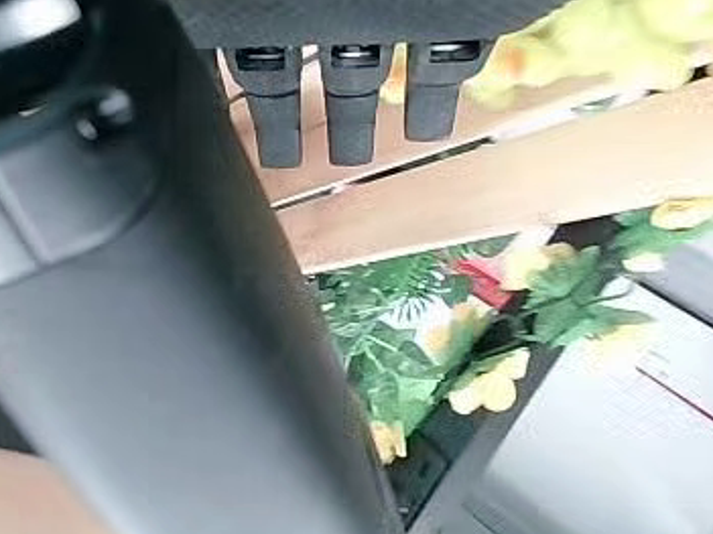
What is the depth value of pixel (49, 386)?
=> 6.0 cm
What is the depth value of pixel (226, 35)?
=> 8.1 cm
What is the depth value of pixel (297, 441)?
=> 7.1 cm
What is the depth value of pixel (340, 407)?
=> 8.0 cm
